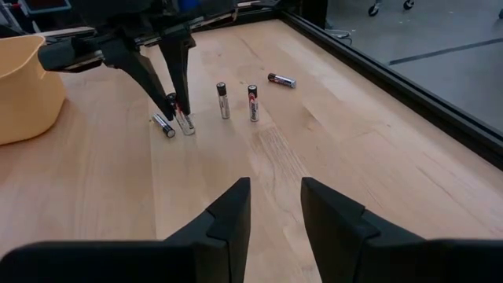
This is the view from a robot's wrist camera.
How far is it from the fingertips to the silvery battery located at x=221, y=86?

approximately 7.6 inches

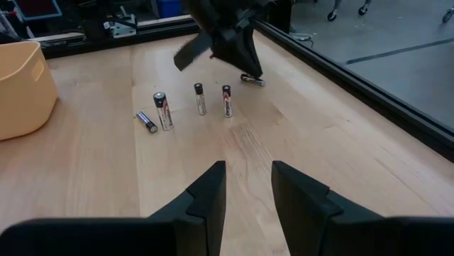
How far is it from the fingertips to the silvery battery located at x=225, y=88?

approximately 7.0 inches

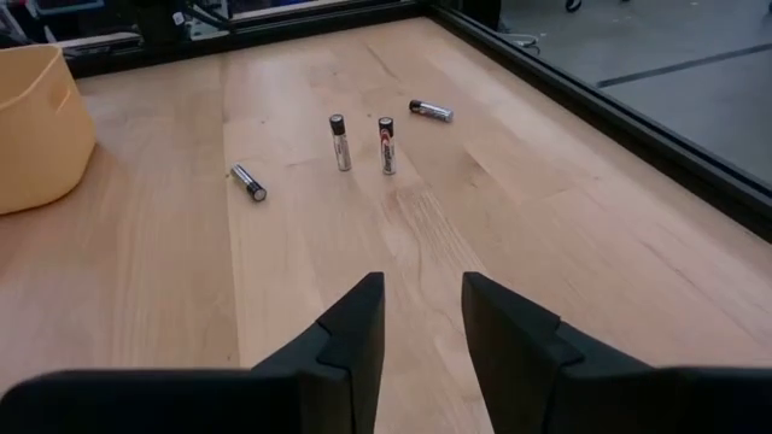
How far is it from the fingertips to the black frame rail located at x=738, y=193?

approximately 9.4 inches

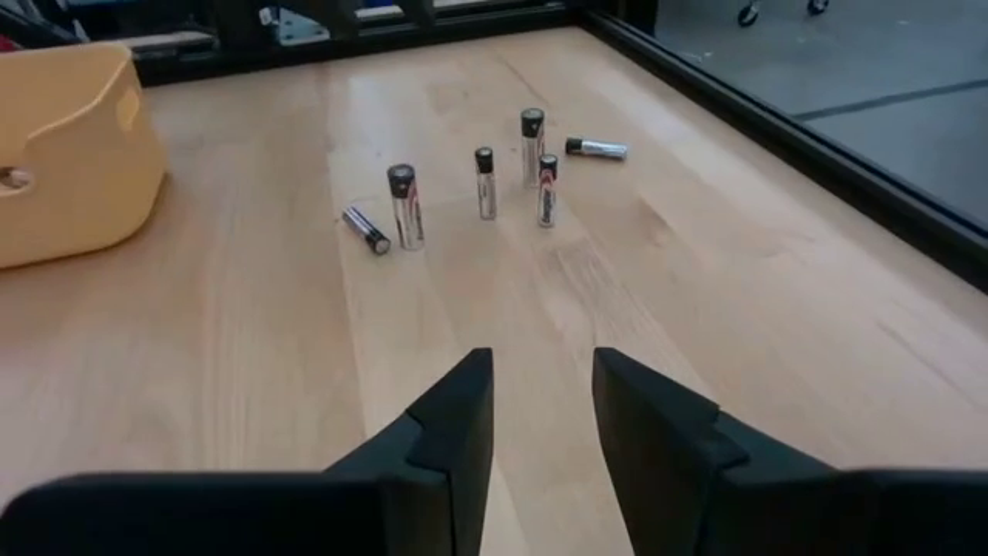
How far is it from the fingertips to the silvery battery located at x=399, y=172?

approximately 6.8 inches

